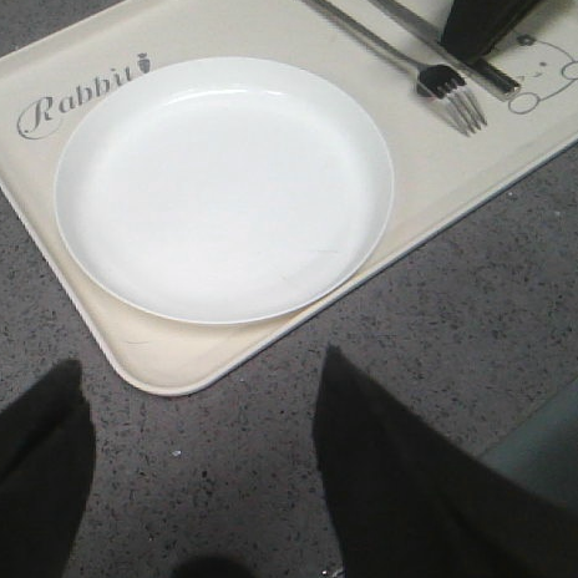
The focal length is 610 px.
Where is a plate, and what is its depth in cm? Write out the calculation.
Pixel: (226, 184)
Endpoints: (55, 191), (393, 191)
Size in the image = 393 - 55 = 338 px
True size ≈ 18.3 cm
Depth = focal length · true size / size in the image = 610 · 18.3 / 338 = 33.0 cm
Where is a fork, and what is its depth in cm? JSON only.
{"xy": [441, 82], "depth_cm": 36.7}
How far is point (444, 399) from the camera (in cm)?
28.4
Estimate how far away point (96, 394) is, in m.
0.294
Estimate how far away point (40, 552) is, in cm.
9.0
